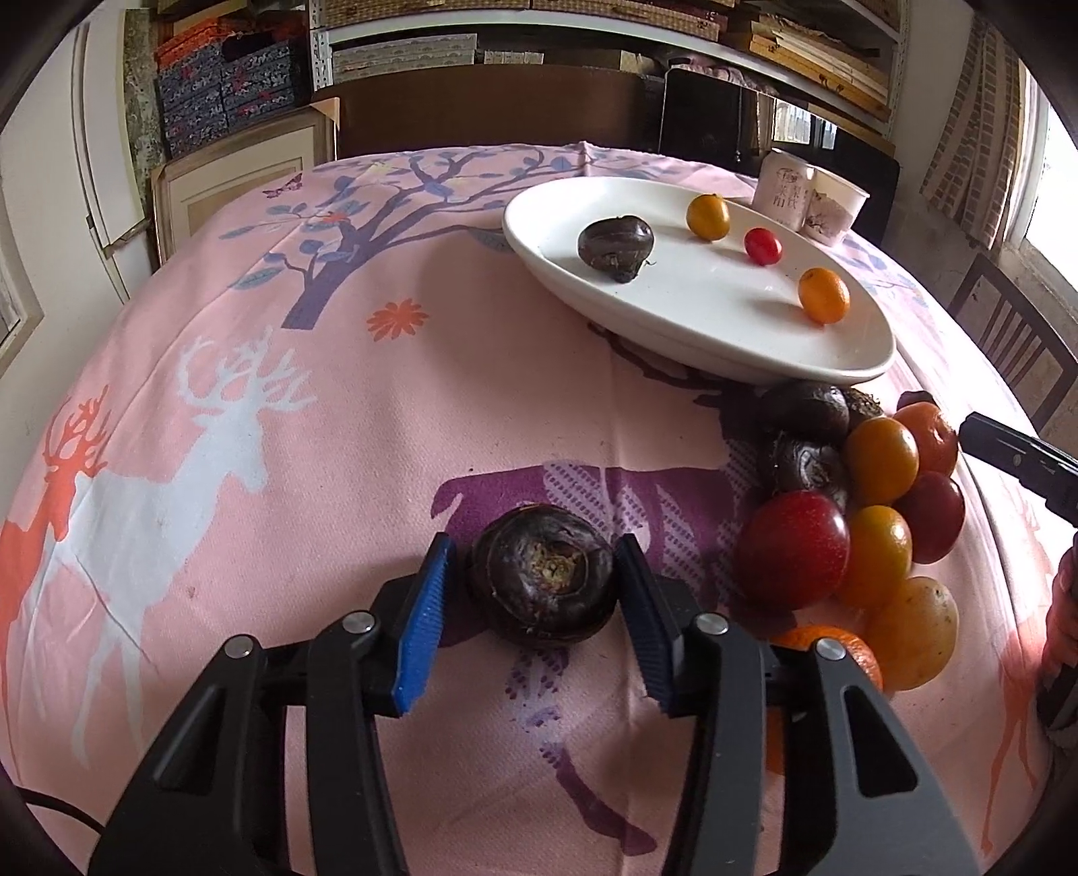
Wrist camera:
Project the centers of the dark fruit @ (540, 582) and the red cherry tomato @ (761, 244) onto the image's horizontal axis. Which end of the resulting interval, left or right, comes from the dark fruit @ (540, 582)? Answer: left
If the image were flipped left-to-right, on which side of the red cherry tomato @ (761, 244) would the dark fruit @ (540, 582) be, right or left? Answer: right
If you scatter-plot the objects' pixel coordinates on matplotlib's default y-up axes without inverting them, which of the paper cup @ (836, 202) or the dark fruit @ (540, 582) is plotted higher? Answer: the dark fruit
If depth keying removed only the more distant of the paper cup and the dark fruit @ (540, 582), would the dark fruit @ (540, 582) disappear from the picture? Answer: no
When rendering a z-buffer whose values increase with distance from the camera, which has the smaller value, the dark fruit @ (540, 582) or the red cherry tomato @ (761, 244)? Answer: the dark fruit
